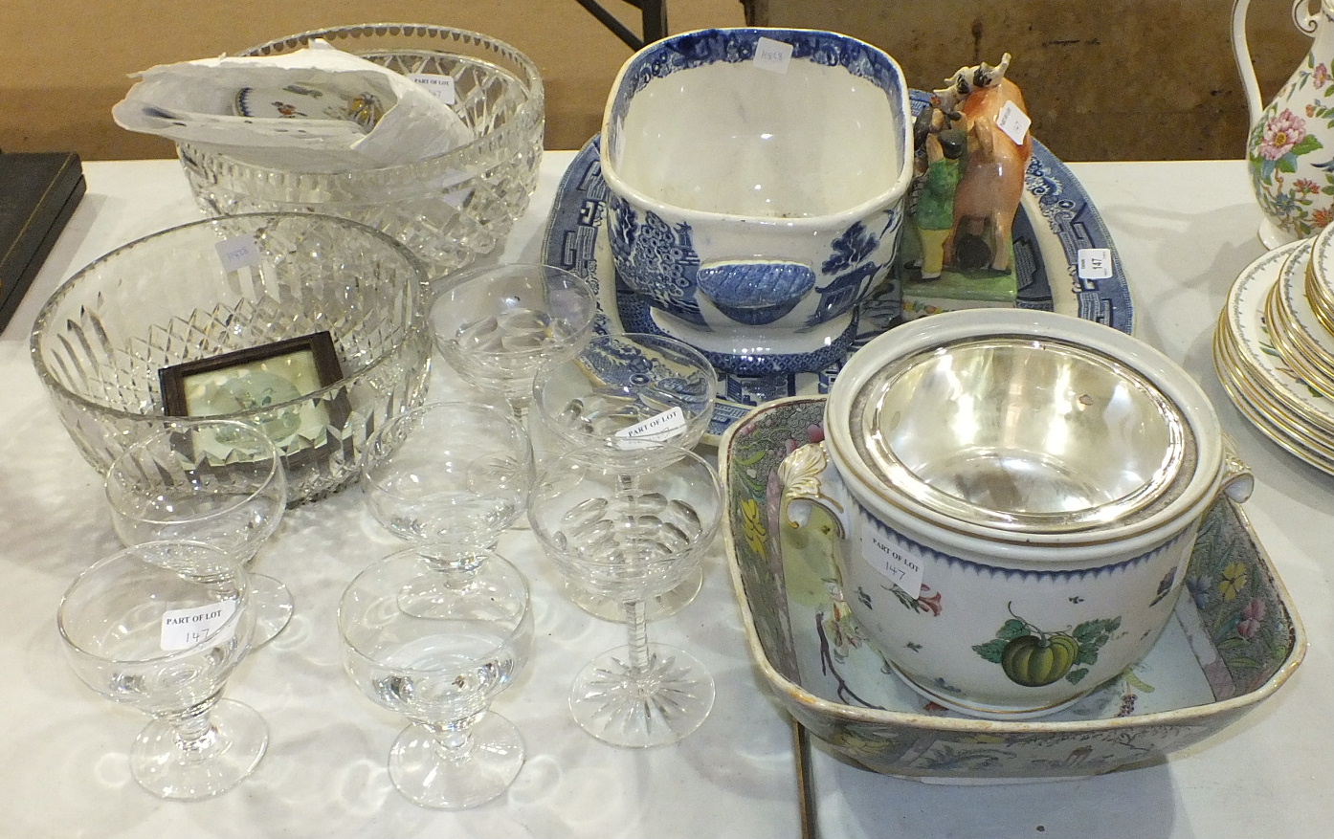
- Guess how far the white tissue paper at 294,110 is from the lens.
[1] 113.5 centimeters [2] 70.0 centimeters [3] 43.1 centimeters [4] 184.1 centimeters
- [1] 113.5 centimeters
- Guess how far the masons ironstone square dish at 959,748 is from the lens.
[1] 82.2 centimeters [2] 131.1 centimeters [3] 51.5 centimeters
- [1] 82.2 centimeters
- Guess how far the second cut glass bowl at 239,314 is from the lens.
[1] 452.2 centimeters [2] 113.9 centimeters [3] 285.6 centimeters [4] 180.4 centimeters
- [2] 113.9 centimeters
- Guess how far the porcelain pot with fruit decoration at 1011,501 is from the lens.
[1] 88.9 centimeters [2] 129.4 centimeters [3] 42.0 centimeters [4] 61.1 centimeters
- [1] 88.9 centimeters
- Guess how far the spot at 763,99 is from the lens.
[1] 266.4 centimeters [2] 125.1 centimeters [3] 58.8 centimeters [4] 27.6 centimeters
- [2] 125.1 centimeters
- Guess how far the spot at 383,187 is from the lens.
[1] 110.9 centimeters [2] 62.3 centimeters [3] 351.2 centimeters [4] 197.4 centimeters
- [1] 110.9 centimeters
